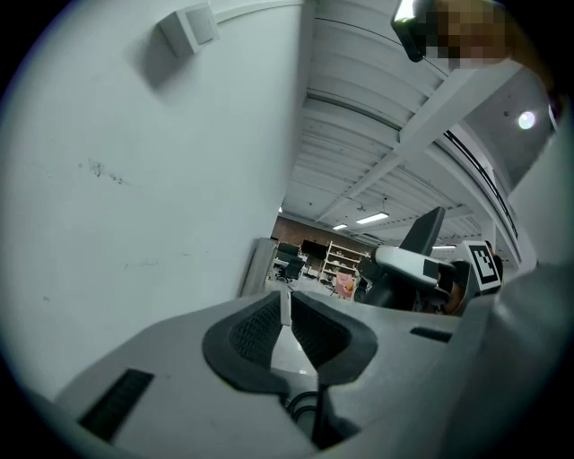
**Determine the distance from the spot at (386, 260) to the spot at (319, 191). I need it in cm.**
around 336.7 cm

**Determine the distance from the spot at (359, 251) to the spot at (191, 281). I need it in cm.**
around 670.7 cm

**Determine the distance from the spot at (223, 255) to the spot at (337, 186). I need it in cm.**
around 276.9 cm

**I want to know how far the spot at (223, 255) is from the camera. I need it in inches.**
around 23.2 in

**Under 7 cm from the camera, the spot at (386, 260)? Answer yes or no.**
no

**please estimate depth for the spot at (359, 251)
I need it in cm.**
around 588.8 cm

